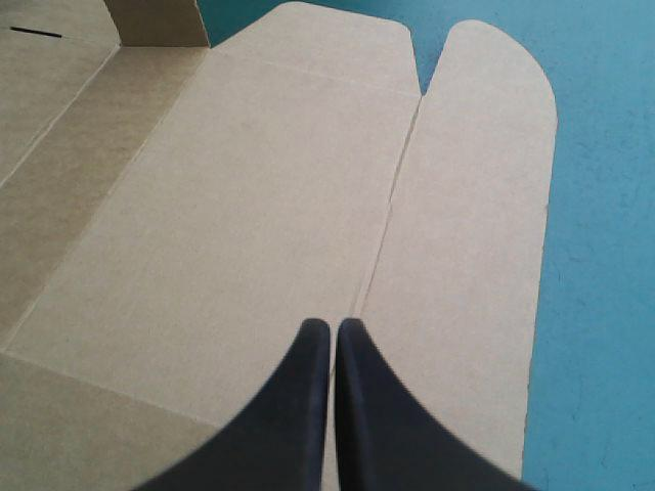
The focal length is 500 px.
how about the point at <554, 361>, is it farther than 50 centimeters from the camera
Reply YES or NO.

NO

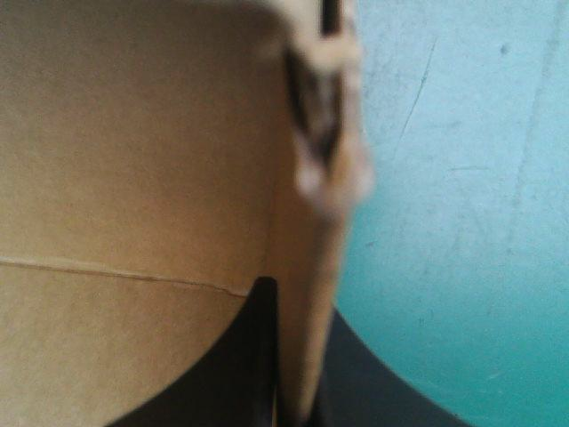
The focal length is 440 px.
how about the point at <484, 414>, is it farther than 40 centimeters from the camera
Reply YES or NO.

NO

